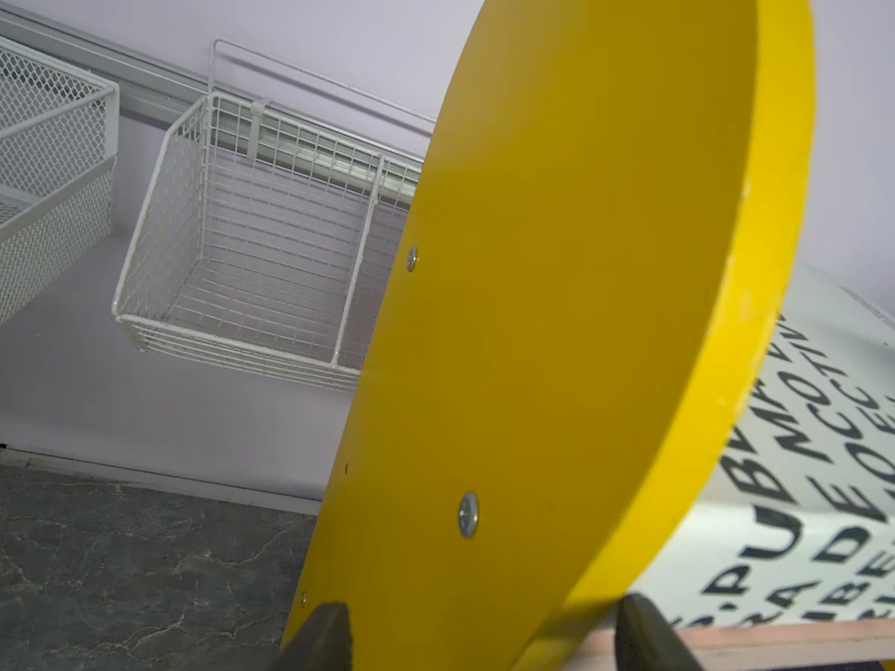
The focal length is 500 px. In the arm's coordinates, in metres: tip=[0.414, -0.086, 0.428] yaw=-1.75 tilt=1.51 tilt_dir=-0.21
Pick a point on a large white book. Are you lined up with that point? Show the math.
Large white book: at (890, 496)
Where the gripper would land if lowered vertically: below the image
Error right in the image ~ 0.090 m
Error up in the image ~ 0.027 m
Image right, in the arm's axes = (cos(yaw), sin(yaw)) = (cos(-1.75), sin(-1.75)) = (-0.178, -0.984)
Image up, in the arm's axes = (-sin(yaw), cos(yaw)) = (0.984, -0.178)
Move = error right * image right + error up * image up = 0.090 * (-0.178, -0.984) + 0.027 * (0.984, -0.178) = (0.011, -0.093) m
Target = tip + move = (0.414, -0.086) + (0.011, -0.093) = (0.425, -0.179) m
Distance to move = sqrt(0.011**2 + (-0.093)**2) = 0.094 m
Lined up (within 0.02 m)? 0.094 >= 0.02, so no
